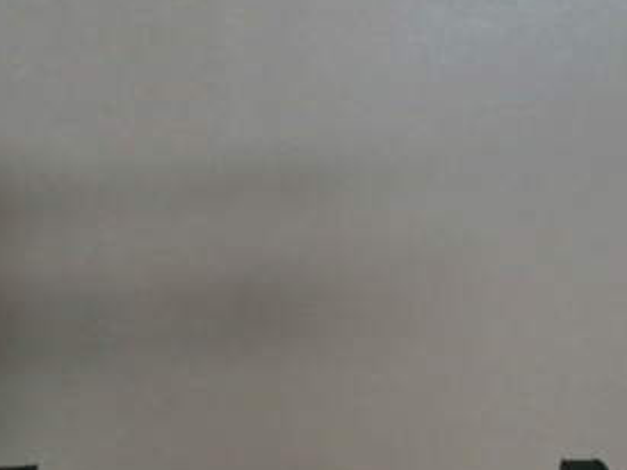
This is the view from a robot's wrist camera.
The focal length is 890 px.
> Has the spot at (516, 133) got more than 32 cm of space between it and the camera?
Yes
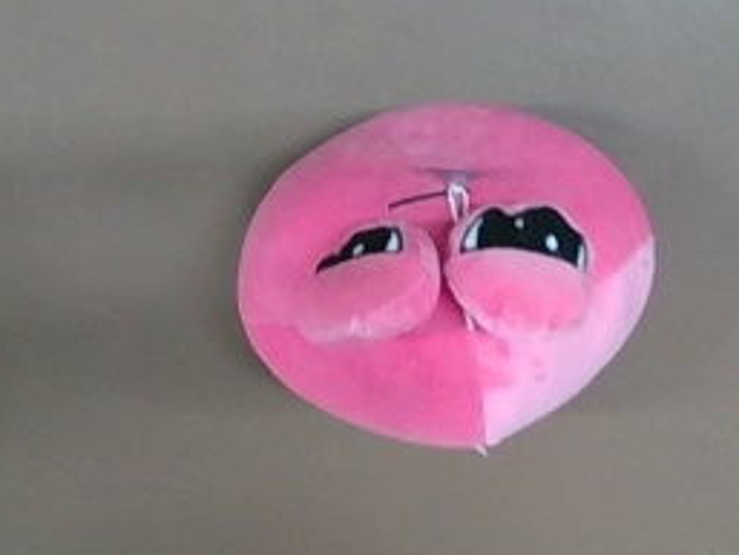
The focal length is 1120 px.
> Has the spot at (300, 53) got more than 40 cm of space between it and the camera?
Yes
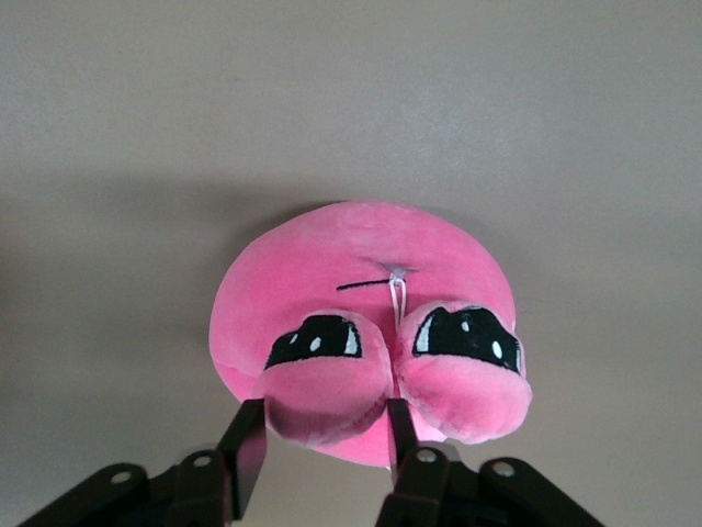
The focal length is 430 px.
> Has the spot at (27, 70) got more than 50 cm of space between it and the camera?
No
